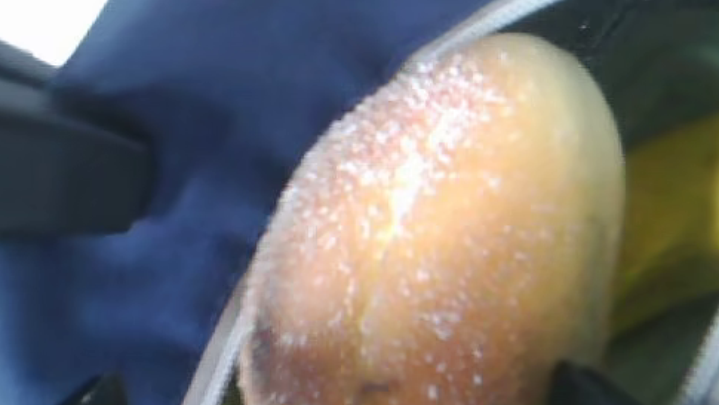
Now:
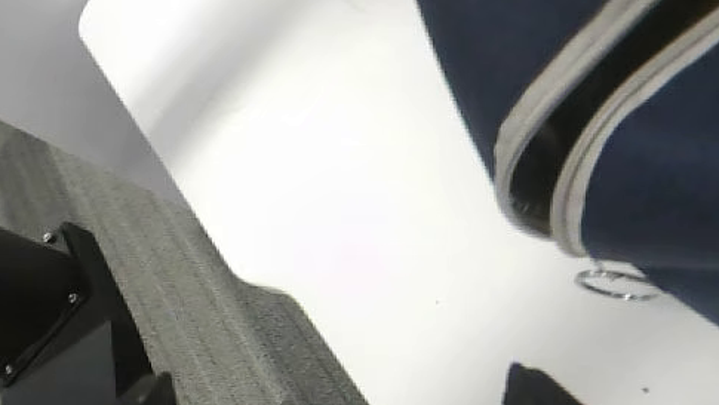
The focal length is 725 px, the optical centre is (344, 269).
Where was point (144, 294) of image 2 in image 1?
hidden
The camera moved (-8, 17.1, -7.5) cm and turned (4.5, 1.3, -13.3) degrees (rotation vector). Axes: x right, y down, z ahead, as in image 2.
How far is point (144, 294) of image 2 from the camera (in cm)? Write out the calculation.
Match in image 1: hidden, so can't triangulate
Depth by eye ≈ 182.6 cm
